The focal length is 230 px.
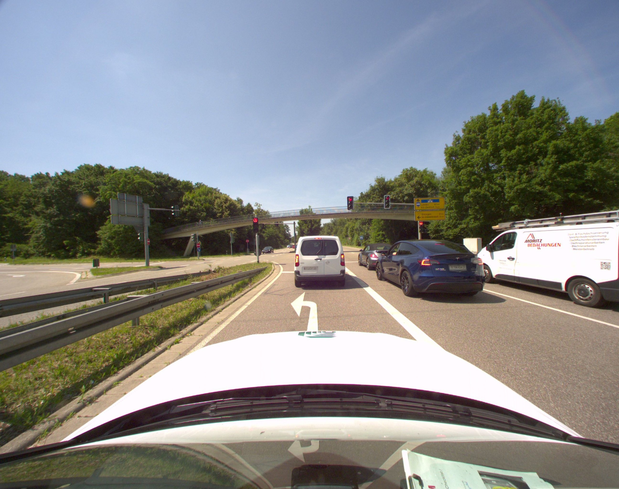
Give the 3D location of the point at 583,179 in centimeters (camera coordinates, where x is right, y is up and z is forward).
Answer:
(2012, 468, 1726)

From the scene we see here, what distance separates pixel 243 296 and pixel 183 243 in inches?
2213

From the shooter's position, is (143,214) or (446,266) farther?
(143,214)

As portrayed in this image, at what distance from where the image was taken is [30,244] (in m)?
51.3

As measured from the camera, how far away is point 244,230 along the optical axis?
228 ft

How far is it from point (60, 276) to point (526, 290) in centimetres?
3056

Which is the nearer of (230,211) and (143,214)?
(143,214)

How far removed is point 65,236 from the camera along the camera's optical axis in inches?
1847

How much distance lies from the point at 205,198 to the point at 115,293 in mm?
58976

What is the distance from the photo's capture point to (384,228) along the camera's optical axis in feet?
138

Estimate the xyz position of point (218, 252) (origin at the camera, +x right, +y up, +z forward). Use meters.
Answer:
(-22.27, -2.25, 54.32)

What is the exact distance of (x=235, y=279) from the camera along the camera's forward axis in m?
7.86

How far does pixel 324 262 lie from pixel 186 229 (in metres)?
47.1

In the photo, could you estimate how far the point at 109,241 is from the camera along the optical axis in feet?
148

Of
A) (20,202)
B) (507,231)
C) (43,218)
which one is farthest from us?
(20,202)

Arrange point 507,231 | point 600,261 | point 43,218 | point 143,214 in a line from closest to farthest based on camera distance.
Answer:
1. point 600,261
2. point 507,231
3. point 143,214
4. point 43,218

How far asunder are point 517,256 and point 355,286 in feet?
16.3

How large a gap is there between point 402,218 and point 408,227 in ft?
39.7

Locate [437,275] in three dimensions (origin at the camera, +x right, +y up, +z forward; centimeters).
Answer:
(304, -78, 570)

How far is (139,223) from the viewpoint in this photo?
20.6m

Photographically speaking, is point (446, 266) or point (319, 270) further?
point (319, 270)

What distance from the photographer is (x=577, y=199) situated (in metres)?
17.5

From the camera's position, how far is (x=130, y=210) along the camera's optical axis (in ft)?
65.2
